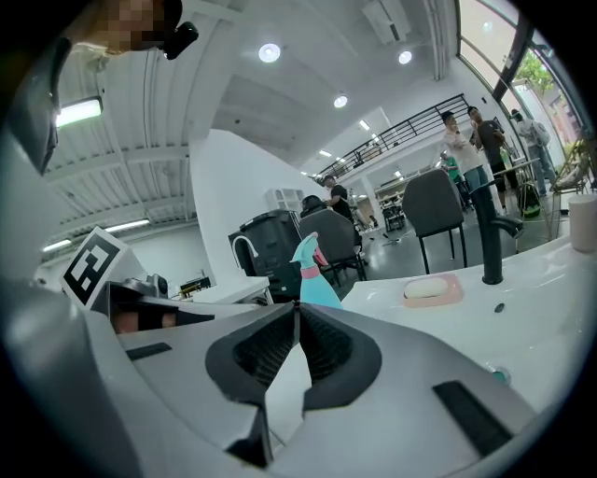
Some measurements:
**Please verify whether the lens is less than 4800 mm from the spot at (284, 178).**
Yes

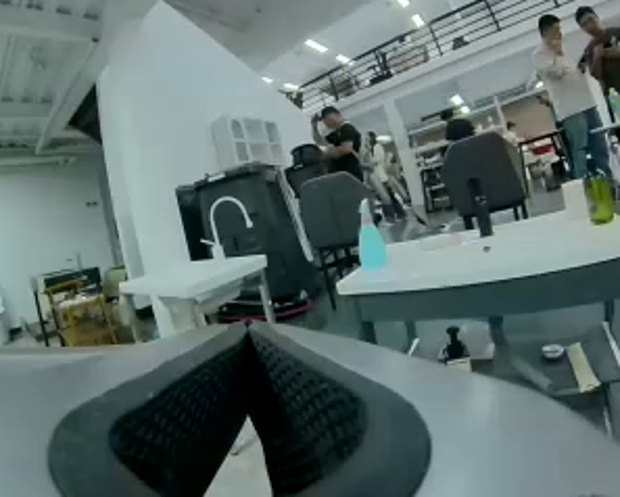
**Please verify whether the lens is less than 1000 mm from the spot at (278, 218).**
No

